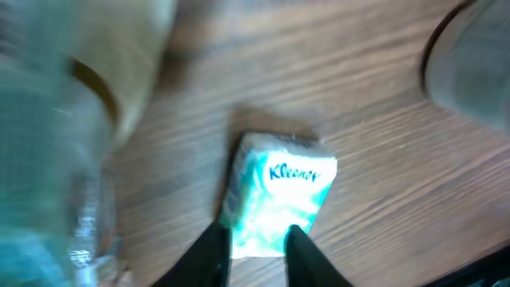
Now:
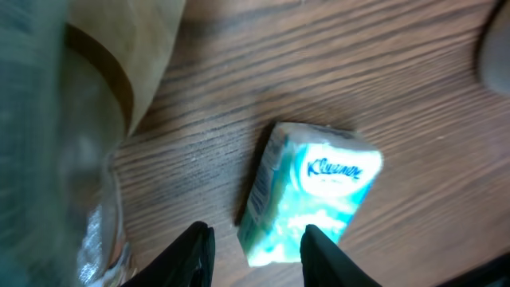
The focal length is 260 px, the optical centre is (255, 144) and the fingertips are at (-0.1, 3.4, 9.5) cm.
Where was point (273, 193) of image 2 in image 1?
[242, 194]
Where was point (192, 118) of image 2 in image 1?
[173, 130]
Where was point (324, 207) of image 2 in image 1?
[288, 207]
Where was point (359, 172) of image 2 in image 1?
[317, 176]
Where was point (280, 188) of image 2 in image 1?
[247, 190]
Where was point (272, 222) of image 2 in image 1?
[243, 219]
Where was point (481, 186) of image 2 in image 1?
[449, 191]
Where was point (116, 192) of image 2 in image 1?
[109, 191]
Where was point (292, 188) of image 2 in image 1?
[257, 190]
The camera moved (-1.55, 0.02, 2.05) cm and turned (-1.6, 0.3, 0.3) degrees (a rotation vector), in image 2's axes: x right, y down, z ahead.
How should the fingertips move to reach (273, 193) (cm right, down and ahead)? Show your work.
In image 1: (242, 194)
Lens distortion: small
With the camera's turn undone = (242, 194) rotated by (1.6, -0.3, -0.3) degrees = (241, 187)
Disparity in x = 241 - 273 = -32 px
Pixels from centre = 241 - 255 = -14 px
Depth = (focal length * move right - pixels from centre * move ahead) / disparity = (260 * (-1.55) - (-14) * 2.05) / (-32) = (-403 - (-28.7)) / (-32) = -374.3 / (-32) = 11.7 cm
Right of the camera = (x - centre x) * depth / focal length = (273 - 255) * 11.7 / 260 = 0.8 cm
Down from the camera = (y - centre y) * depth / focal length = (193 - 144) * 11.7 / 260 = 2.2 cm
Offset = (right, down, depth) - fingertips = (0.8, 2.2, 11.7) - (-0.1, 3.4, 9.5) = (0.9, -1.2, 2.2) cm
If I closed now, would that point be between the fingertips? no
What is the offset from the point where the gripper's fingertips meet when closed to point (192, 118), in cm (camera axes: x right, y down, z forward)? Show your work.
In image 1: (173, 130)
Lens distortion: small
With the camera's turn undone = (173, 130) rotated by (1.6, -0.3, -0.3) degrees = (171, 123)
Disparity in x = 171 - 192 = -21 px
Pixels from centre = 171 - 255 = -84 px
Depth = (focal length * move right - pixels from centre * move ahead) / disparity = (260 * (-1.55) - (-84) * 2.05) / (-21) = (-403 - (-172.2)) / (-21) = -230.8 / (-21) = 11.0 cm
Right of the camera = (x - centre x) * depth / focal length = (192 - 255) * 11.0 / 260 = -2.7 cm
Down from the camera = (y - centre y) * depth / focal length = (118 - 144) * 11.0 / 260 = -1.1 cm
Offset = (right, down, depth) - fingertips = (-2.7, -1.1, 11.0) - (-0.1, 3.4, 9.5) = (-2.6, -4.5, 1.5) cm
If I closed now, would that point be between the fingertips? no
